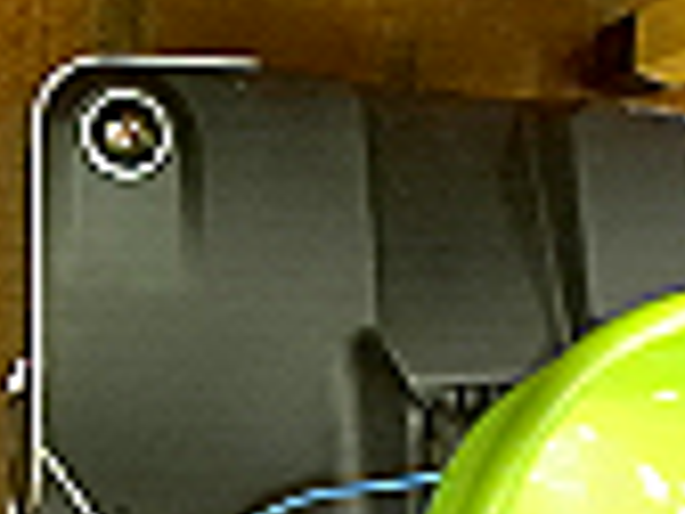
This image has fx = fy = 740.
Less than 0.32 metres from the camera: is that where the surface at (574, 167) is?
No.
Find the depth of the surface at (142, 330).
0.460 metres.
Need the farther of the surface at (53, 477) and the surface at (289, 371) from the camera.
The surface at (289, 371).
